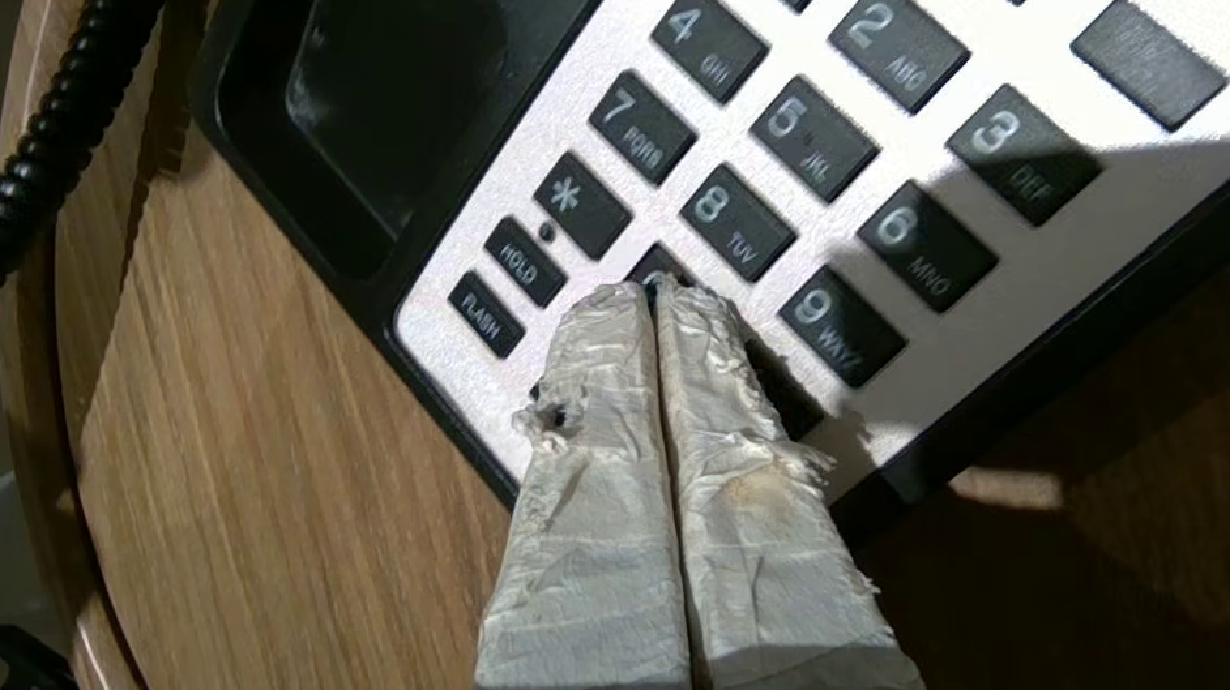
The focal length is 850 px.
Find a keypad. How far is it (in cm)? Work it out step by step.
Position in the image: (821, 136)
Endpoints: (772, 102), (853, 176)
Span in pixels = √((853 − 772)² + (176 − 102)²) = 110 px
Physical span ≈ 1.5 cm
Distance = focal length × physical span / span in pixels = 850 × 1.5 / 110 = 11.6 cm
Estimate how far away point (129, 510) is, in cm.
23.2
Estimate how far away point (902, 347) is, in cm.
11.1
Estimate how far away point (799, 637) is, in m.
0.07
